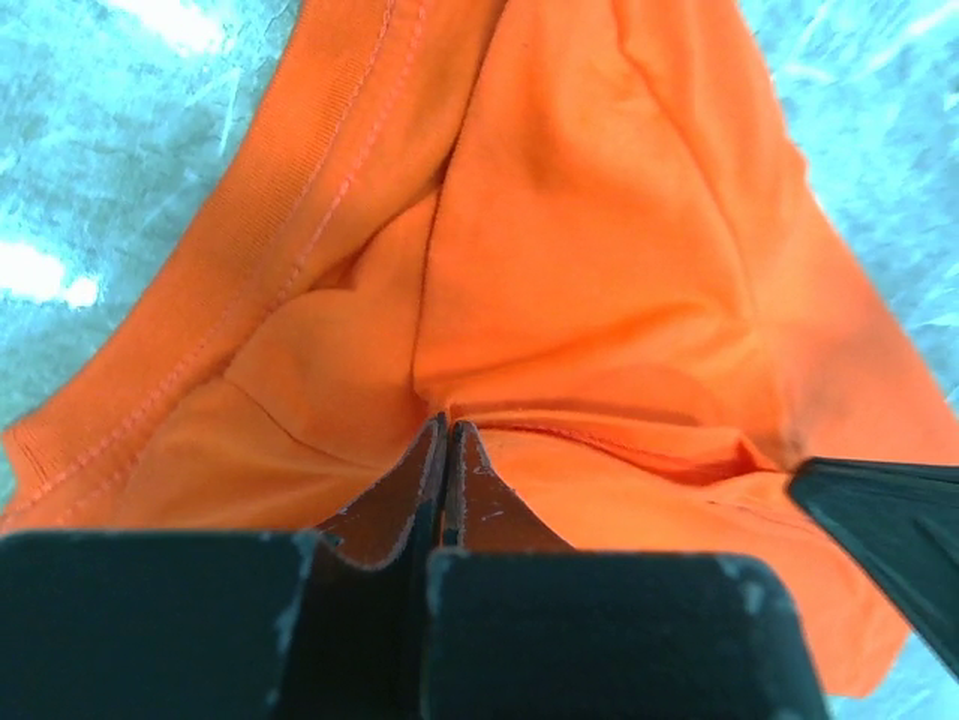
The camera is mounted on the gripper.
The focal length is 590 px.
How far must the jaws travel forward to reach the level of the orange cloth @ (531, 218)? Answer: about 6.6 cm
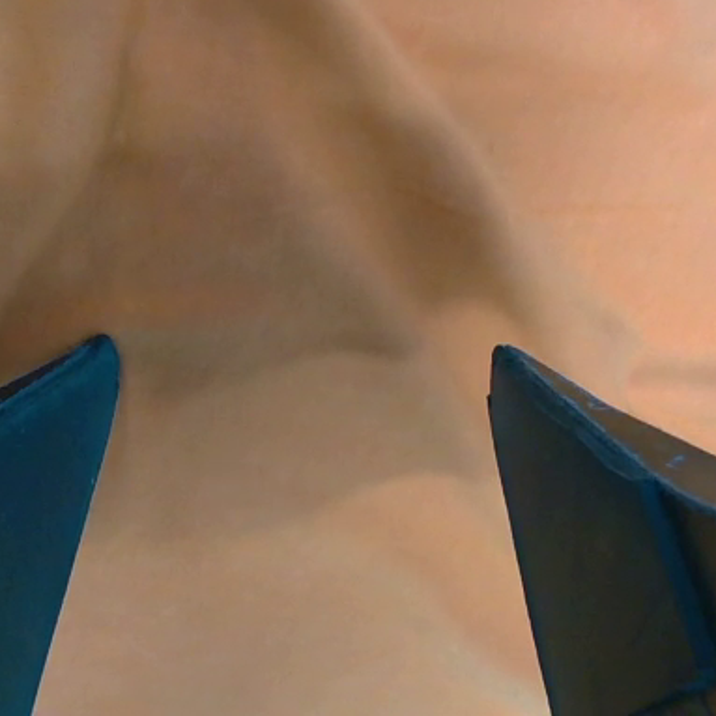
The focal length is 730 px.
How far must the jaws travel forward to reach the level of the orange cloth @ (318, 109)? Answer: about 3.8 cm
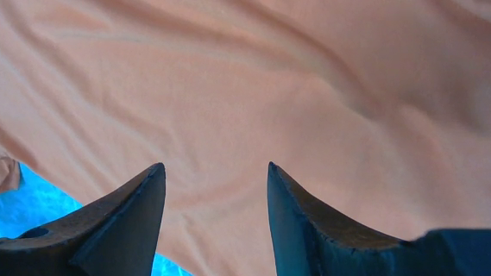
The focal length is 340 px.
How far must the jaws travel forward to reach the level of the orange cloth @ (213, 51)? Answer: about 7.9 cm
